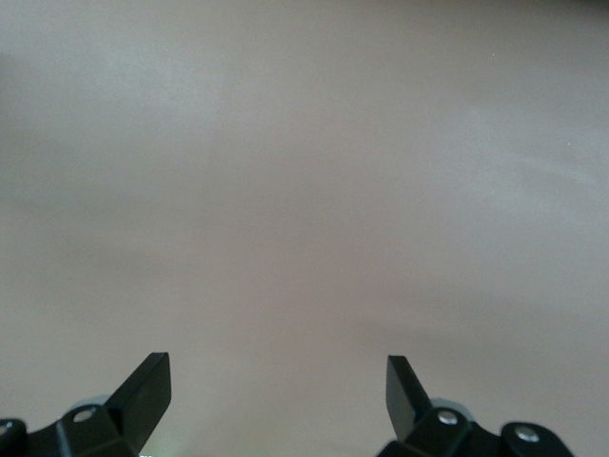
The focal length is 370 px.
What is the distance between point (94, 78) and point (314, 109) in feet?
1.057

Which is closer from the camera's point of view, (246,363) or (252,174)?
(252,174)

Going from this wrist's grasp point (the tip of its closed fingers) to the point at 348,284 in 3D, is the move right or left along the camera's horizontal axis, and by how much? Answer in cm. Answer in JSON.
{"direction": "right", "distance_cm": 7.4}

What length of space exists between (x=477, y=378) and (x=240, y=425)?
386 millimetres

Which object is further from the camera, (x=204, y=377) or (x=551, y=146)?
(x=204, y=377)

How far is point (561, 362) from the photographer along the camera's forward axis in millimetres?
567

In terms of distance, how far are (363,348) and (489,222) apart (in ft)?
0.887

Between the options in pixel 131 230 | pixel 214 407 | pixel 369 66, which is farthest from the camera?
pixel 214 407

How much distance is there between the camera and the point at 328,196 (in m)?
0.543

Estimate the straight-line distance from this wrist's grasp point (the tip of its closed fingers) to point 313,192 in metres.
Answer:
0.397

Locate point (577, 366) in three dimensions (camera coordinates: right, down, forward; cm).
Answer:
(42.0, 21.2, 56.7)

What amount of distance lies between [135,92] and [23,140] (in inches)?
7.36

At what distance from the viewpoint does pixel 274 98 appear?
20.72 inches

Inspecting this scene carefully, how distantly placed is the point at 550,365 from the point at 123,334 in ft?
2.205

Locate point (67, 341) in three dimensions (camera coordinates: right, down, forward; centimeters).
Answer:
(-38.4, 17.8, 58.3)

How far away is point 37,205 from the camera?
0.556 m

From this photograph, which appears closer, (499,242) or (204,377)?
(499,242)

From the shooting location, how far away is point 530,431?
95mm

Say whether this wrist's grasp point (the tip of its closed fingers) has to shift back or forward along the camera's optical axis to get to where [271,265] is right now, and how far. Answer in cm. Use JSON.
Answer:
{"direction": "forward", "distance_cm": 39.5}

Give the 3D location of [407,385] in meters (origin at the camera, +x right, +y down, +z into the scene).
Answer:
(0.034, 0.052, 0.122)

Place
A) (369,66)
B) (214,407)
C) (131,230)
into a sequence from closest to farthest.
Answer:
(369,66) < (131,230) < (214,407)

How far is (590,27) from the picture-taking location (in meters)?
0.502

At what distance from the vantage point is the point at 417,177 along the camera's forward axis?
0.537m

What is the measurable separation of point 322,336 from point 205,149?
33.3cm

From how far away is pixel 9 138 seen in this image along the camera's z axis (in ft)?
1.785

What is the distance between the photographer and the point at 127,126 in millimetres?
537

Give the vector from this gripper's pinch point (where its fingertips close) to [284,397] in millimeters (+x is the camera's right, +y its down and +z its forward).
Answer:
(-24, 208, 423)
